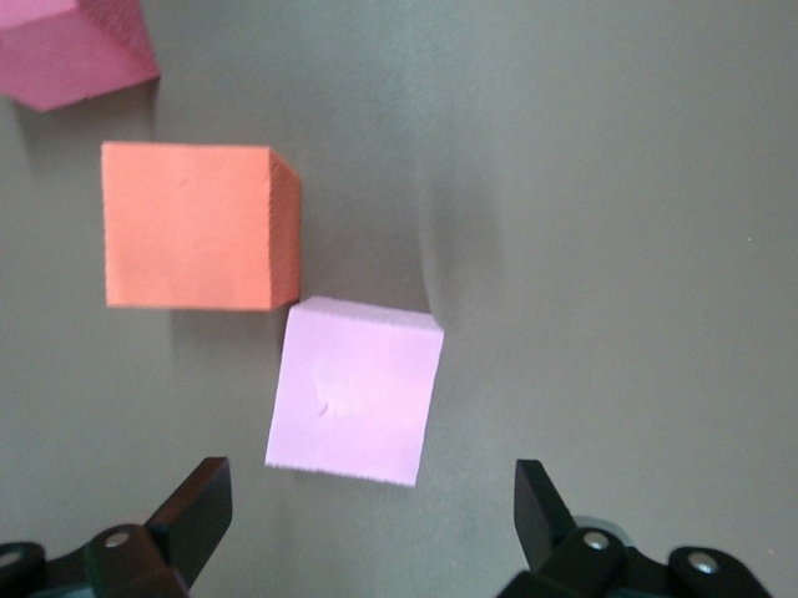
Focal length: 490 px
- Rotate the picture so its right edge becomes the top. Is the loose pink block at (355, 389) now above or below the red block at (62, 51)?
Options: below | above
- above
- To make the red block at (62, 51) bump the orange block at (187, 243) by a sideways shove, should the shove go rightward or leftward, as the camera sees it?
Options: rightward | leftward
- rightward
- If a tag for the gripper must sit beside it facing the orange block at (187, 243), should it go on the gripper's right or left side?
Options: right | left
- left
